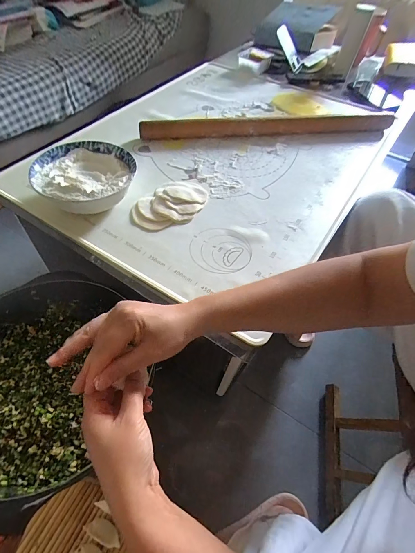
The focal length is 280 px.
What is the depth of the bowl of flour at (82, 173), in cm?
42.9
